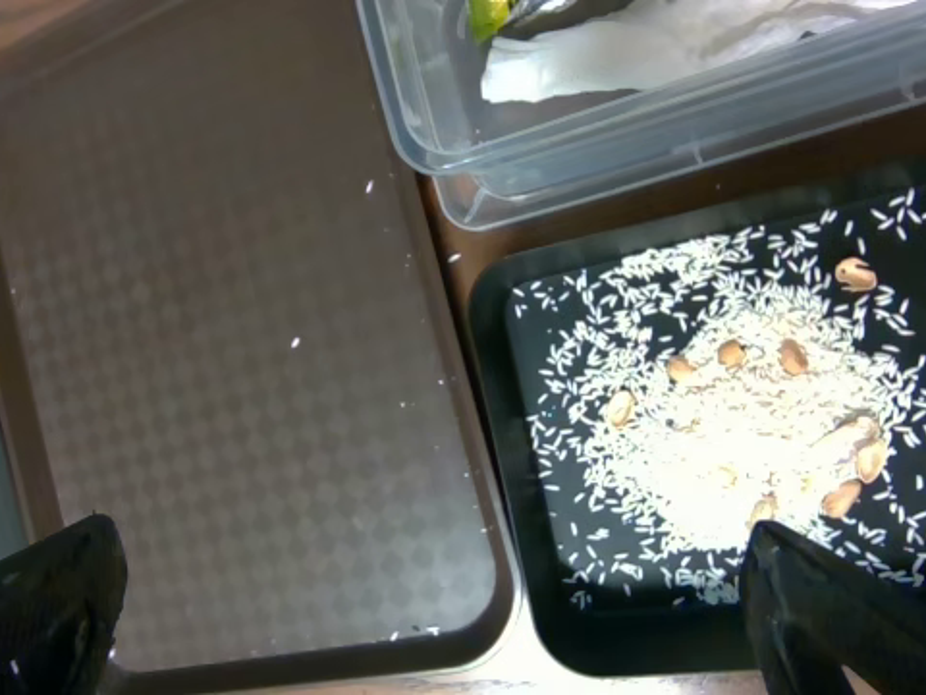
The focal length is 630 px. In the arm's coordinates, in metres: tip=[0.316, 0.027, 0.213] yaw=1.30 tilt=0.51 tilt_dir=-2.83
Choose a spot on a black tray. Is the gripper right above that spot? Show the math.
Black tray: pixel (626, 638)
Spot straight below the gripper: (558, 413)
Error right in the picture ≈ 0.033 m
Error up in the picture ≈ -0.105 m
Picture right, in the arm's axes = (cos(yaw), sin(yaw)) = (cos(1.30), sin(1.30)) = (0.267, 0.964)
Picture up, in the arm's axes = (-sin(yaw), cos(yaw)) = (-0.964, 0.267)
Move = error right · picture right + error up · picture up = 0.033 · (0.267, 0.964) + (-0.105) · (-0.964, 0.267) = (0.110, 0.004) m
Goal = tip + move = (0.316, 0.027) + (0.110, 0.004) = (0.426, 0.031) m
Length of the move = √(0.110² + 0.004²) = 0.110 m
Lined up (within 0.02 m)? 0.110 ≥ 0.02, so no
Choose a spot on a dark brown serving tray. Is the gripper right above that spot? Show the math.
Dark brown serving tray: pixel (234, 402)
Spot straight below the gripper: (558, 413)
Error right in the picture ≈ -0.181 m
Error up in the picture ≈ -0.002 m
Picture right, in the arm's axes = (cos(yaw), sin(yaw)) = (cos(1.30), sin(1.30)) = (0.267, 0.964)
Picture up, in the arm's axes = (-sin(yaw), cos(yaw)) = (-0.964, 0.267)
Move = error right · picture right + error up · picture up = -0.181 · (0.267, 0.964) + (-0.002) · (-0.964, 0.267) = (-0.046, -0.175) m
Goal = tip + move = (0.316, 0.027) + (-0.046, -0.175) = (0.270, -0.148) m
Length of the move = √((-0.046)² + (-0.175)²) = 0.181 m
Lined up (within 0.02 m)? 0.181 ≥ 0.02, so no
